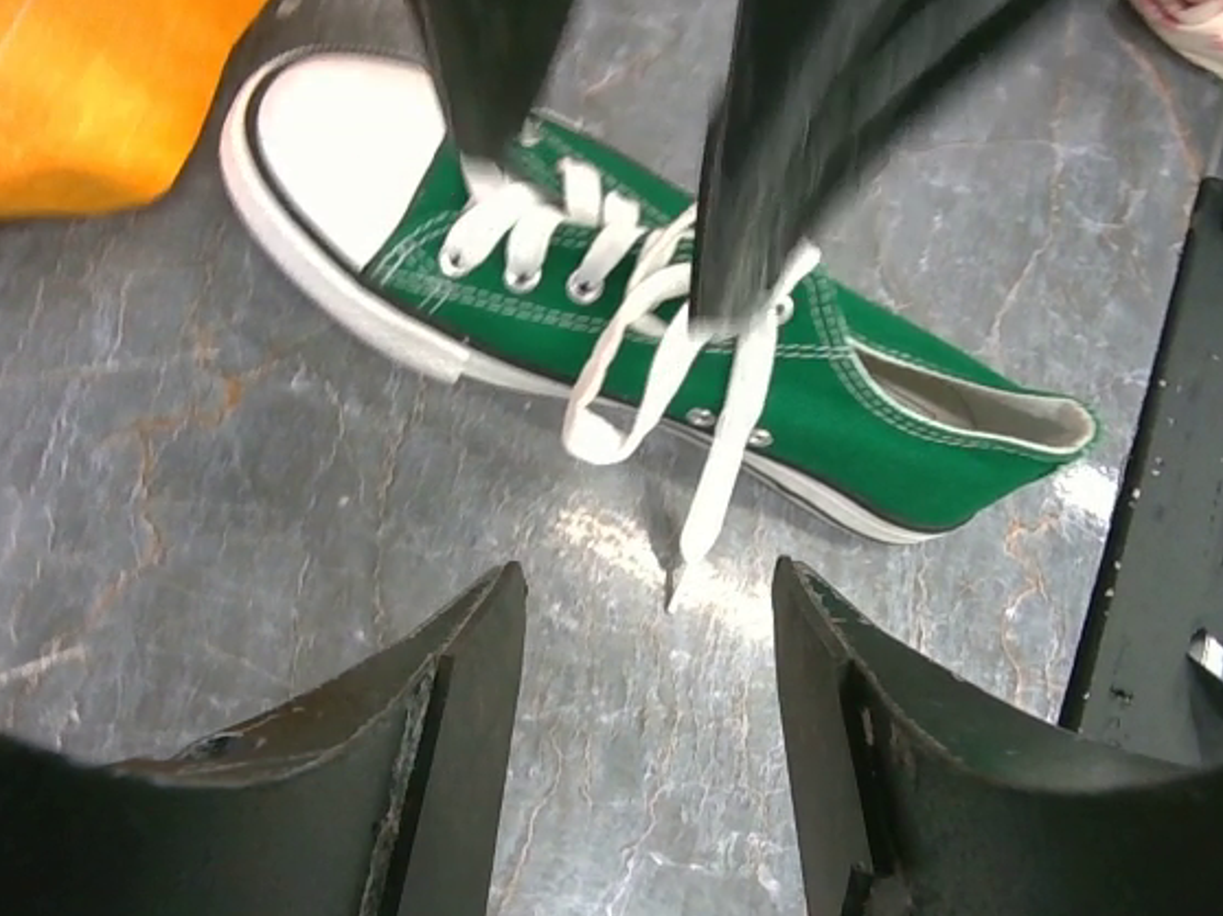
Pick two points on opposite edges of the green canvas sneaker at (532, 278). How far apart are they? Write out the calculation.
Actual span ≈ 24.4 cm
Edge pixels: (233, 105), (957, 526)
Span in the image = √((957 - 233)² + (526 - 105)²) = 838 px
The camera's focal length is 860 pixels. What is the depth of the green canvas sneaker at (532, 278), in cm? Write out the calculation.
Distance from the camera = focal length · actual span / span in the image = 860 · 24.4 / 838 = 25.0 cm
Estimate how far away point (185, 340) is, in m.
0.249
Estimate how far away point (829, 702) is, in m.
0.099
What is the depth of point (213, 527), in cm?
24.0
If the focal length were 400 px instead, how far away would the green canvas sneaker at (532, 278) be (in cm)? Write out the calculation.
Distance from the camera = focal length · actual span / span in the image = 400 · 24.4 / 838 = 11.6 cm
